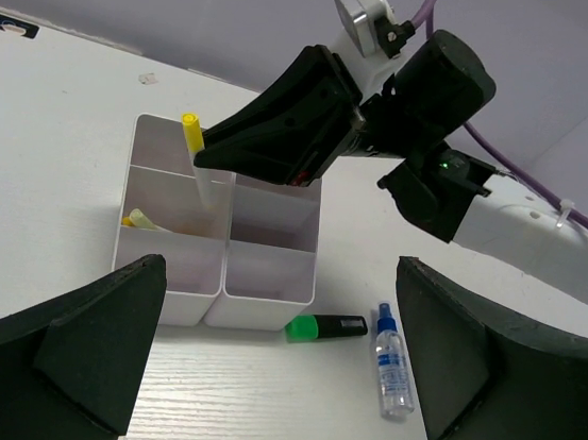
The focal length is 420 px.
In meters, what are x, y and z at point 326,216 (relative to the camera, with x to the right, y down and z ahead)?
(0.048, -0.005, 0.606)

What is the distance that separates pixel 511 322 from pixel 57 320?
9.4cm

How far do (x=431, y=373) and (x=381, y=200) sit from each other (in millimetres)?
585

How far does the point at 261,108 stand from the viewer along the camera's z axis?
316mm

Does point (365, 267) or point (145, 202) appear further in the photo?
point (365, 267)

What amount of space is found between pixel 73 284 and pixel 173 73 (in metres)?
0.384

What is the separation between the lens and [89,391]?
0.097 metres

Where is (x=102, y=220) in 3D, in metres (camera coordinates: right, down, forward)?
(-0.206, 0.001, 0.448)

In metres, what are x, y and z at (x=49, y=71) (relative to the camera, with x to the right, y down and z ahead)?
(-0.320, -0.194, 0.540)

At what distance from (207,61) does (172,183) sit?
389 millimetres

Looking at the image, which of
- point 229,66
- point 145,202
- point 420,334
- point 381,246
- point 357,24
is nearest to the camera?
point 420,334

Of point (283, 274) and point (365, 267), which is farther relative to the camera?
point (365, 267)

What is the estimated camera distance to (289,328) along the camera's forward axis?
0.456 m

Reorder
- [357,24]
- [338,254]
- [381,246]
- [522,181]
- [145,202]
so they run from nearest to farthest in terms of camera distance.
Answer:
[357,24], [522,181], [145,202], [338,254], [381,246]

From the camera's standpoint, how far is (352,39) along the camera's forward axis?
0.945 feet

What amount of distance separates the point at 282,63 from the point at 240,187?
1.282ft

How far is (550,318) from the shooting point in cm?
69.3

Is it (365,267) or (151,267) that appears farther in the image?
(365,267)

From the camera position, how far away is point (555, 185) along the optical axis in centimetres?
93.5

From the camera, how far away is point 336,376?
18.05 inches

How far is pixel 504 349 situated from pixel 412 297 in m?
0.057

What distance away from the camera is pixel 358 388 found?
0.461 meters

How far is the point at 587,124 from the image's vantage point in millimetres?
892
